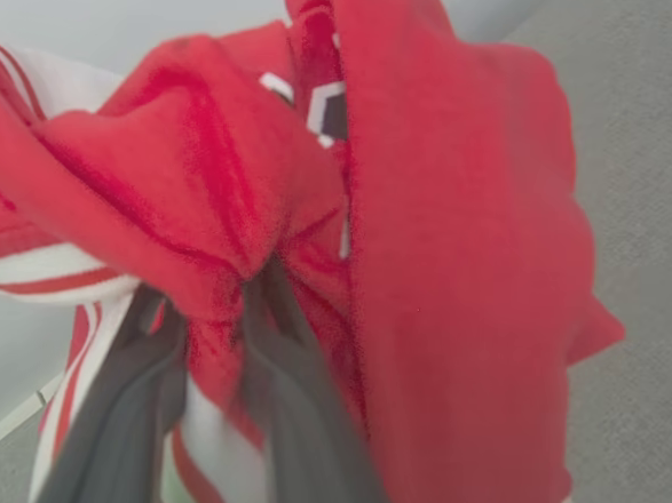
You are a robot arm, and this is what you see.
What's the distance to pixel 649,342 from the camera position, in cm? Leave out the unit.
=> 32.9
Less than 20 cm between the lens and pixel 664,244? Reply YES or NO.
=> NO
closer one? pixel 9,17 / pixel 617,57
=> pixel 9,17
How far does pixel 637,438 lie from the point of view of this shot, in cm? Leave out the unit.
=> 30.7
